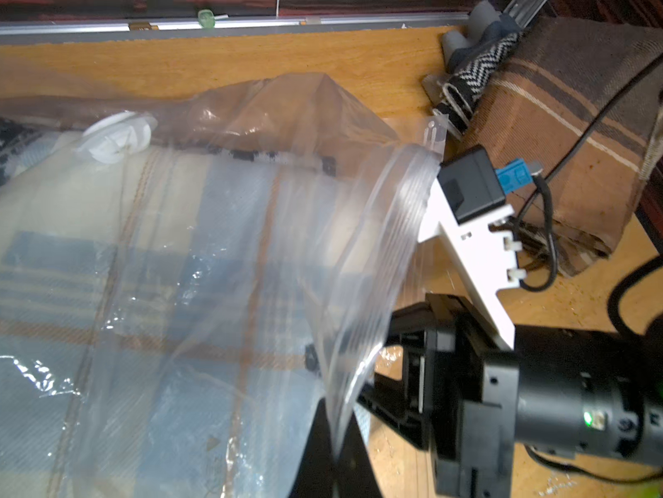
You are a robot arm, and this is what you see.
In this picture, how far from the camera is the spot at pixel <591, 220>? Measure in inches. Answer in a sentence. The z-distance from the camera to the spot at pixel <591, 220> is 13.0 inches.
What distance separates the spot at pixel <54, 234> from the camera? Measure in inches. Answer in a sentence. The spot at pixel <54, 234> has a depth from the camera of 7.3 inches.
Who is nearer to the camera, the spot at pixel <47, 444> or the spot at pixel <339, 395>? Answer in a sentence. Measured from the camera, the closer of the spot at pixel <47, 444> and the spot at pixel <339, 395> is the spot at pixel <339, 395>.
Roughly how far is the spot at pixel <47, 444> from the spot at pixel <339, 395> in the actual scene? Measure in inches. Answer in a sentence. The spot at pixel <47, 444> and the spot at pixel <339, 395> sit about 7.7 inches from each other.
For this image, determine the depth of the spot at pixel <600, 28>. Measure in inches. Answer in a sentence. Measured from the camera, the spot at pixel <600, 28> is 13.7 inches away.
